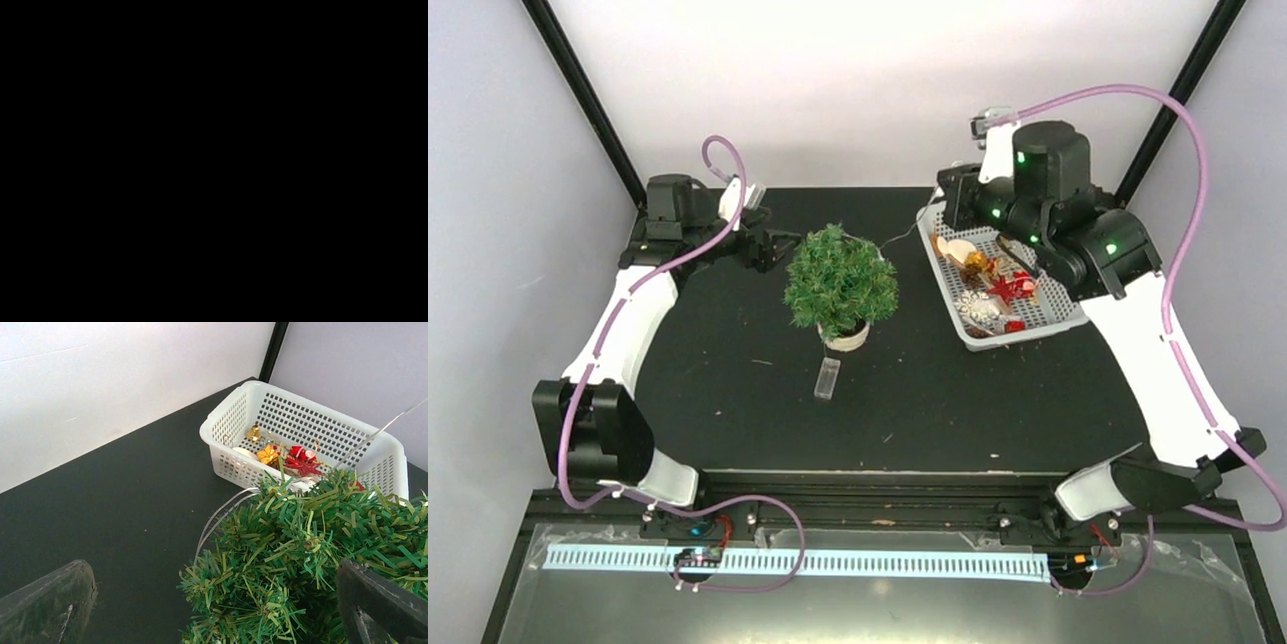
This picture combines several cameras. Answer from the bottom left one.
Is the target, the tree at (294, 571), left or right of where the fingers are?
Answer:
Right.
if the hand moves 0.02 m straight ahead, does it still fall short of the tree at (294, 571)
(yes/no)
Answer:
Yes.
